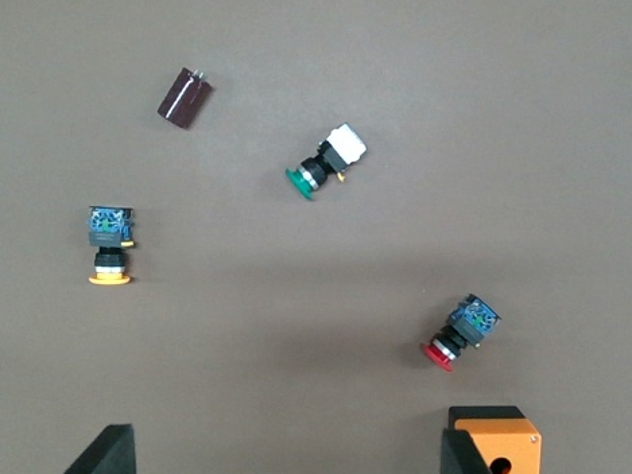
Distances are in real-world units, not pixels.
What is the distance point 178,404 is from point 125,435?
0.456 m

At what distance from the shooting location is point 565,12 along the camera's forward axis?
0.506 meters

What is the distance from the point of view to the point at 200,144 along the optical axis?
1.751 feet

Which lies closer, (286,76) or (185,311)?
(286,76)

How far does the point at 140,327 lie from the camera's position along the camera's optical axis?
56.0 centimetres

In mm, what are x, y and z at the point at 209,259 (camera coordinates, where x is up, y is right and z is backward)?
(-23, -111, -548)

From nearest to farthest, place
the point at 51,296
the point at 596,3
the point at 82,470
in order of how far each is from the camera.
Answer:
the point at 82,470 < the point at 596,3 < the point at 51,296

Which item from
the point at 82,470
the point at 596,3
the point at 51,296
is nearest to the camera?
the point at 82,470

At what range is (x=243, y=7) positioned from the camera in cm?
51.6

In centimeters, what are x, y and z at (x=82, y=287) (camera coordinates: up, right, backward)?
(-5.4, -24.8, -55.7)

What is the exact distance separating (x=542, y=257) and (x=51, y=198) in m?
0.514

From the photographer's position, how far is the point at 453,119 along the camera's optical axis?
522mm

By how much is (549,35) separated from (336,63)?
8.30 inches

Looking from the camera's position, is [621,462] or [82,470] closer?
[82,470]

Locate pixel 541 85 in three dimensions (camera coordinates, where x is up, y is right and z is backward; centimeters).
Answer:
(15.1, 22.4, -51.5)

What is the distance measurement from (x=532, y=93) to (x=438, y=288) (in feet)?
0.714

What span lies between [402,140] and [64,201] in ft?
1.163

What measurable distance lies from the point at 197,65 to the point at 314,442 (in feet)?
1.368

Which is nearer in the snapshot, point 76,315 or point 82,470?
point 82,470

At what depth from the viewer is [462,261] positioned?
0.539m

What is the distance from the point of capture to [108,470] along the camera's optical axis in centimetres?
13.1

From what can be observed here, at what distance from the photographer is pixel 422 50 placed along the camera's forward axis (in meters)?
0.515

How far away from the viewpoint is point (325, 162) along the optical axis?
507 mm
